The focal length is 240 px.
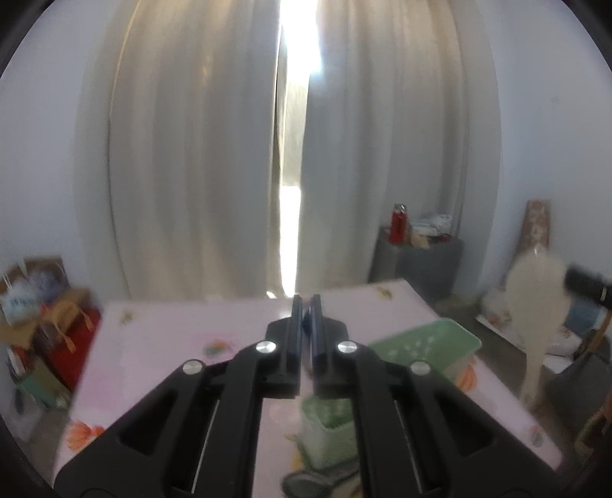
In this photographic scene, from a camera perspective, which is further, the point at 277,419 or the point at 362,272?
the point at 362,272

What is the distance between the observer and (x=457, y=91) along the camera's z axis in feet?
3.38

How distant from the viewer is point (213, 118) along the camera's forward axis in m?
0.88

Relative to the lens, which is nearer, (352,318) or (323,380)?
(323,380)

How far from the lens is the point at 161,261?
1.02 meters

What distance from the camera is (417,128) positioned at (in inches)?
44.66

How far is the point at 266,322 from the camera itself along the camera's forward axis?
421mm

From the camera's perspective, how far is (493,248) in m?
1.12

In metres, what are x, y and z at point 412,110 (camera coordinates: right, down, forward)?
(0.598, -0.763, 1.081)

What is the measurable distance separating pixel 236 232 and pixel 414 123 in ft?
3.72

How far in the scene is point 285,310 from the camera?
0.46 meters

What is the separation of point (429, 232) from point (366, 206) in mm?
426

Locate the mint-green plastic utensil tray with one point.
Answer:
(425, 344)

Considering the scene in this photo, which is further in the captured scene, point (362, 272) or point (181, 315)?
point (362, 272)

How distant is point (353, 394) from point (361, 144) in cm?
115.4

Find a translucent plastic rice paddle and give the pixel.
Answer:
(536, 306)

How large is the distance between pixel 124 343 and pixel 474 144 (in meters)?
1.77

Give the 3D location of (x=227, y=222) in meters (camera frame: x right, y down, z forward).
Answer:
(-0.363, -0.101, 1.030)

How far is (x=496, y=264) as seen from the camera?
3.887 feet
